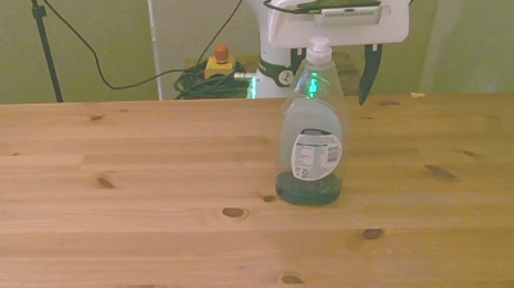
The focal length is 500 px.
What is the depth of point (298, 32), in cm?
71.1
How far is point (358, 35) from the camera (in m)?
0.710
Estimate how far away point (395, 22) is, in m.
0.701
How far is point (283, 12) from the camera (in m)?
0.695
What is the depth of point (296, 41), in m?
0.717
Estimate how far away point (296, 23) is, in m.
0.706
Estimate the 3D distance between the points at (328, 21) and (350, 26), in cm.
3.2
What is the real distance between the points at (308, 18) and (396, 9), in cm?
12.0
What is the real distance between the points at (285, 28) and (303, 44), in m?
0.035
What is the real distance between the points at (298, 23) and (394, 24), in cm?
13.3
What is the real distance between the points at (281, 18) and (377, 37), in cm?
14.0
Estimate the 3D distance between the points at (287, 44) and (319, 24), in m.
0.051
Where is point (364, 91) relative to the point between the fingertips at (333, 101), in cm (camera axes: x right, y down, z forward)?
4.1, -1.4, -2.1
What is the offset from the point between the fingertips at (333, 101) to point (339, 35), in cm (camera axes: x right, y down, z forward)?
-0.9, -8.9, -6.6
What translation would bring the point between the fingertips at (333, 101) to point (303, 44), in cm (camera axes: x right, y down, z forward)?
-5.8, -7.8, -5.9
